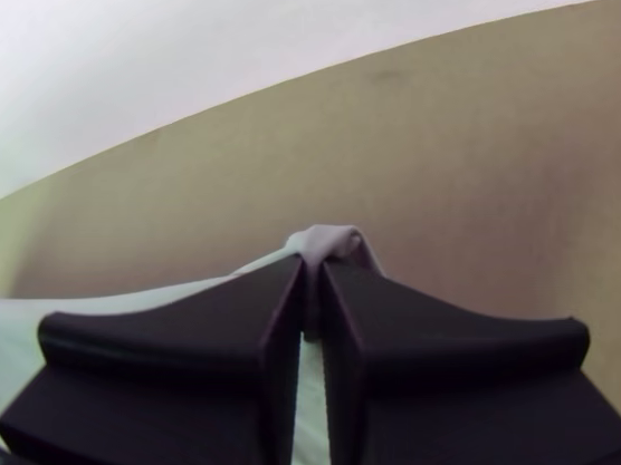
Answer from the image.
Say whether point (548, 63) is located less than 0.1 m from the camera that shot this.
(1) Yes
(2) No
(2)
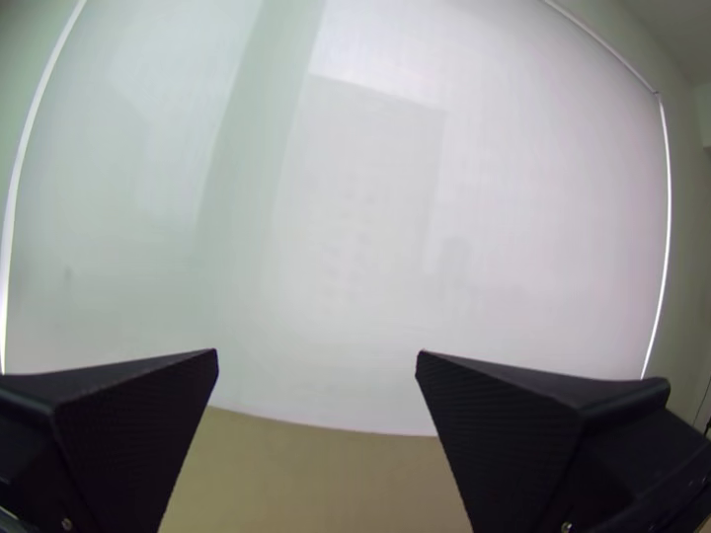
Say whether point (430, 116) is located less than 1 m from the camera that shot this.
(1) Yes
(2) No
(1)
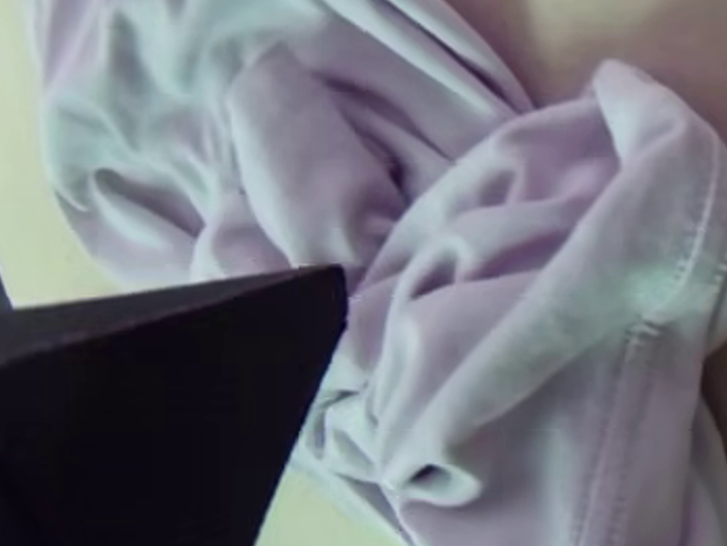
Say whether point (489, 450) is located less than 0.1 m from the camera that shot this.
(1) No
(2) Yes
(1)
